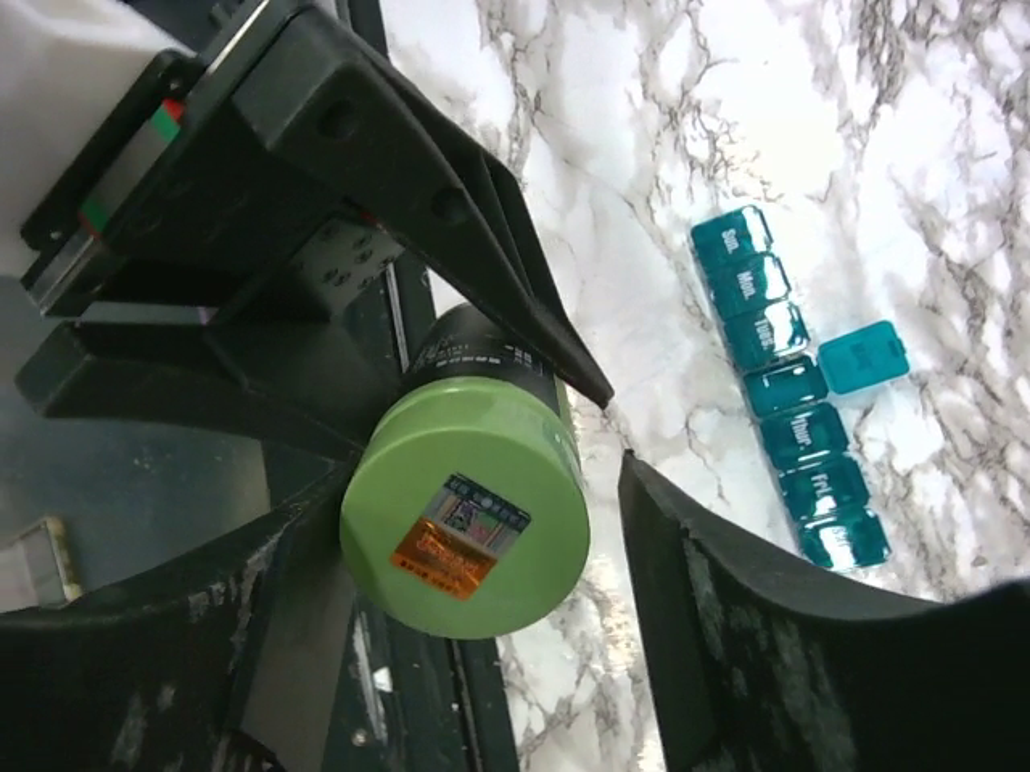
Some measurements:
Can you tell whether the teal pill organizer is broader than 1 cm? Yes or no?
yes

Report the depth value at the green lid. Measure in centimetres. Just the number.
12.0

